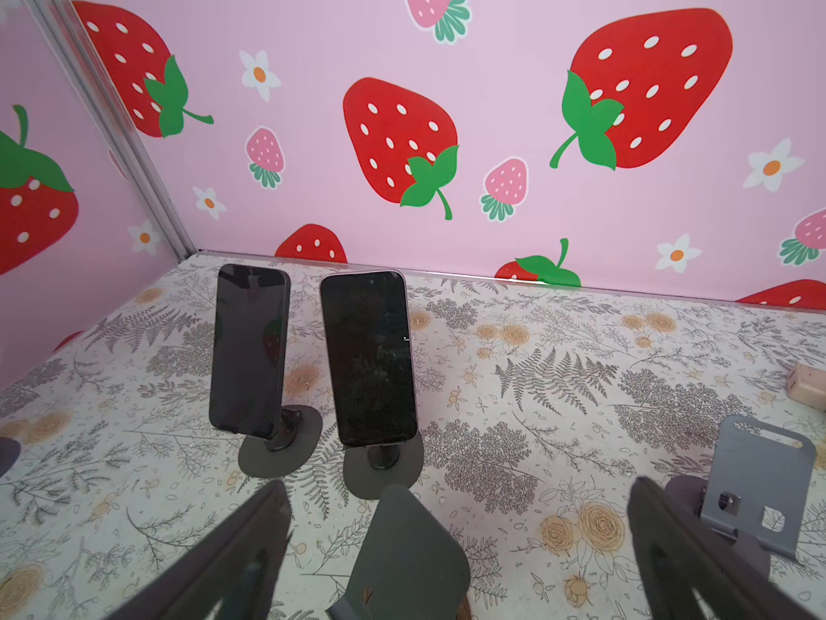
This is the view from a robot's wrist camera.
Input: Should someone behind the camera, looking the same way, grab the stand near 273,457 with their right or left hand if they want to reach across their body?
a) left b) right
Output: b)
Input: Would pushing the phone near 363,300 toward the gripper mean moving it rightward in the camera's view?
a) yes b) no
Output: a)
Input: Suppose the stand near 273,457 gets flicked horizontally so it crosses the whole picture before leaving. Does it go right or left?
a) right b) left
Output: a)
